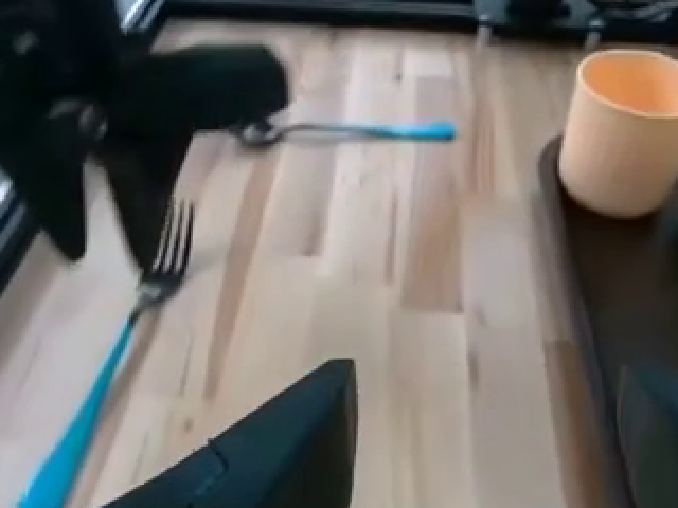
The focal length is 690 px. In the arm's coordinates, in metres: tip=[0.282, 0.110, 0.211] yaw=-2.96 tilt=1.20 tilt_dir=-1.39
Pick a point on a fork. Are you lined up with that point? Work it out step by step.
Fork: pixel (54, 496)
Spot straight below the gripper: below the picture
Error right in the picture ≈ -0.188 m
Error up in the picture ≈ 0.101 m
Picture right, in the arm's axes = (cos(yaw), sin(yaw)) = (cos(-2.96), sin(-2.96)) = (-0.984, -0.181)
Picture up, in the arm's axes = (-sin(yaw), cos(yaw)) = (0.181, -0.984)
Move = error right × picture right + error up × picture up = -0.188 × (-0.984, -0.181) + 0.101 × (0.181, -0.984) = (0.203, -0.065) m
Goal = tip + move = (0.282, 0.110) + (0.203, -0.065) = (0.485, 0.045) m
Distance to move = √(0.203² + (-0.065)²) = 0.213 m
Lined up (within 0.02 m)? 0.213 ≥ 0.02, so no
